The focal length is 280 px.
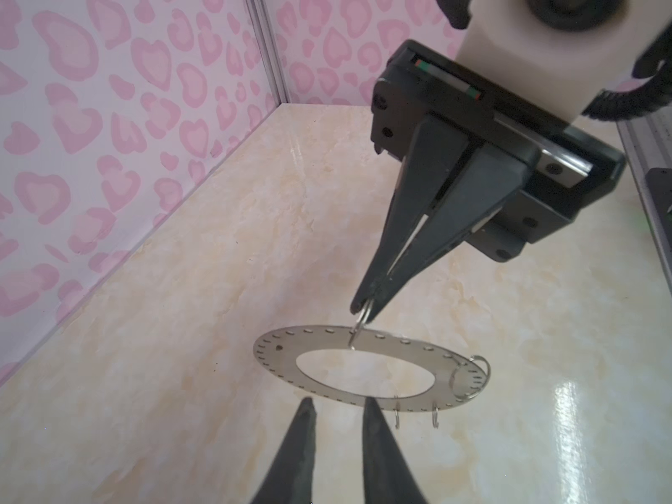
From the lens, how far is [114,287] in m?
0.433

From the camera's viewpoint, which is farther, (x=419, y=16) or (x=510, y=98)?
(x=419, y=16)

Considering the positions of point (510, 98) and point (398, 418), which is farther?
point (398, 418)

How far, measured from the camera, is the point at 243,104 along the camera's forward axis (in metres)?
0.685

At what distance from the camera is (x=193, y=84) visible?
55.9cm

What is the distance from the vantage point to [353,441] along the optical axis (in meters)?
0.262

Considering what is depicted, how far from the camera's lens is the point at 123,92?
452mm

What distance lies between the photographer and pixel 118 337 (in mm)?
375

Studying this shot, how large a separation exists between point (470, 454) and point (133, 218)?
58.4 cm

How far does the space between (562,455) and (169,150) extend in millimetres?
680

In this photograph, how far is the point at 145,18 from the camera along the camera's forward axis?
1.515ft

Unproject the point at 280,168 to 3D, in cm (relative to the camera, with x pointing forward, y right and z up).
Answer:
(56.3, -11.1, 15.5)

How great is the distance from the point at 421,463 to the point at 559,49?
28.0 centimetres

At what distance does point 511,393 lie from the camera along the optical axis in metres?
0.265

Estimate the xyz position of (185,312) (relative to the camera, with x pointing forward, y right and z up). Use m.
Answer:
(0.383, -0.204, -0.077)

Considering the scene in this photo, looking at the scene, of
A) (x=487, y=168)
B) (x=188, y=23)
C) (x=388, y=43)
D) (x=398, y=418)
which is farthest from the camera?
(x=388, y=43)

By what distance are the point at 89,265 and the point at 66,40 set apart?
298 mm
